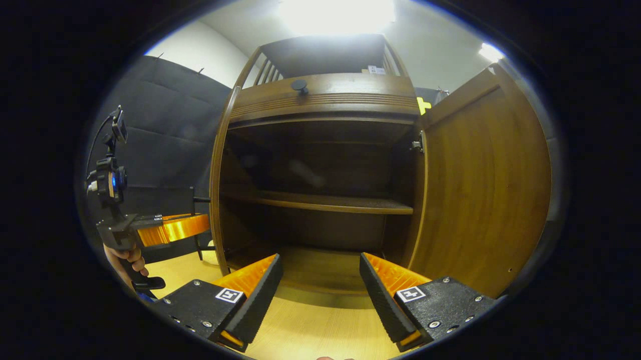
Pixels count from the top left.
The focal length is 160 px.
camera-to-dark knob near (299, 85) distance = 20.8cm
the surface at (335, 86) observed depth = 21.1cm
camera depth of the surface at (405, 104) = 18.7cm
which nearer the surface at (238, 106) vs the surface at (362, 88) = the surface at (362, 88)
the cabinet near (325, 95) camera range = 21.2cm
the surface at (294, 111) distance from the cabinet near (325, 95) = 5.6cm
